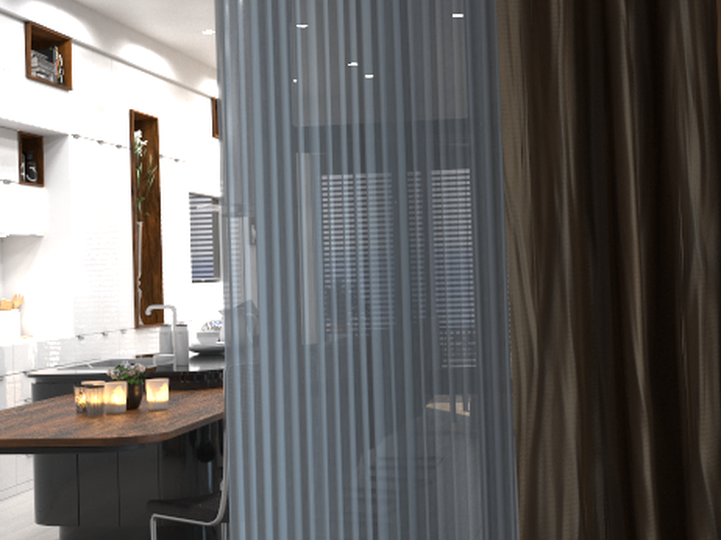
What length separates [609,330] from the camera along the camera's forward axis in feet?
7.67

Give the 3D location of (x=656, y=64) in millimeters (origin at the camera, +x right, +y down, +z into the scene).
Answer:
(505, -350, 2345)

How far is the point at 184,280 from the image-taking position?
12.4m

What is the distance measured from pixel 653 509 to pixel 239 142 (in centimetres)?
98

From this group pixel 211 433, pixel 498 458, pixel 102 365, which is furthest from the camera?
pixel 102 365

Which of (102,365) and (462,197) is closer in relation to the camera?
(462,197)

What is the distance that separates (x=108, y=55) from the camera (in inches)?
419

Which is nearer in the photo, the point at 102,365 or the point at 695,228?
the point at 695,228

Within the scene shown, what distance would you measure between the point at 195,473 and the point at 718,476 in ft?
15.4

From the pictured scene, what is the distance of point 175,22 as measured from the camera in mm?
10826

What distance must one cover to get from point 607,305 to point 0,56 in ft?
23.4

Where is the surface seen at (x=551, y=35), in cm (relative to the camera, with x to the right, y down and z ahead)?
(32, -39, 231)

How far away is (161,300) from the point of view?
11667 mm

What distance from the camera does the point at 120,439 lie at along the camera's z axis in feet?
15.8

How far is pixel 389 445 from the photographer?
2.50 m

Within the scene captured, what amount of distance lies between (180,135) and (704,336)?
1036 cm

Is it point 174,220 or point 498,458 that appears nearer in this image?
point 498,458

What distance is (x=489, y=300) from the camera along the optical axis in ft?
8.09

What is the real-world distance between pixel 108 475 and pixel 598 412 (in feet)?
15.8

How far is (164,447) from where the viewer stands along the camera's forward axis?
677 centimetres

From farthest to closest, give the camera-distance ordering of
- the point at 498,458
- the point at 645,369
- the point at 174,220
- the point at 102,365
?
the point at 174,220, the point at 102,365, the point at 498,458, the point at 645,369

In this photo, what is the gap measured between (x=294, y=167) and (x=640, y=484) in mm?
833

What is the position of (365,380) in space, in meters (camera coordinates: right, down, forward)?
(0.01, 0.20, 2.48)
